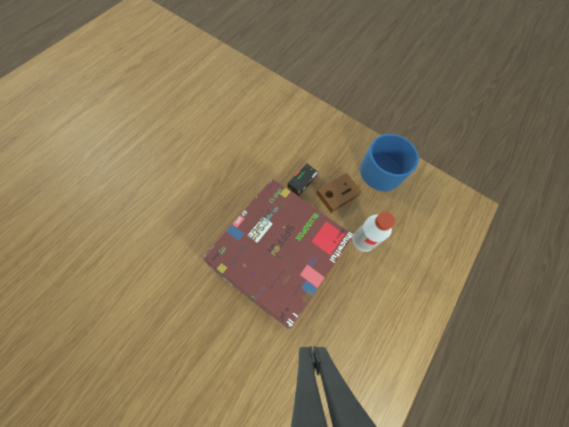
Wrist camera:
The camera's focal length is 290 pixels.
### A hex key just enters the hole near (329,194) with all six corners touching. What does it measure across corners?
Approx. 1.7 cm.

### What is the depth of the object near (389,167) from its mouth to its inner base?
Approx. 6.6 cm.

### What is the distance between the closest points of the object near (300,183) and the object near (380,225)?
Approx. 13.7 cm.

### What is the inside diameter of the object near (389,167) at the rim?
Approx. 9.3 cm.

